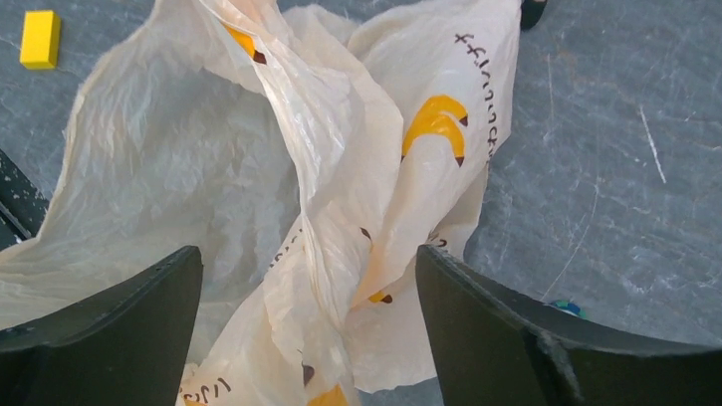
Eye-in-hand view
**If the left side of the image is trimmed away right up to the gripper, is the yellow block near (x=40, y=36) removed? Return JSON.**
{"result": "yes"}

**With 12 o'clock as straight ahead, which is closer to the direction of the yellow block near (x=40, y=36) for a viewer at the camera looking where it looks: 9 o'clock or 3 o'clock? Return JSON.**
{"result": "9 o'clock"}

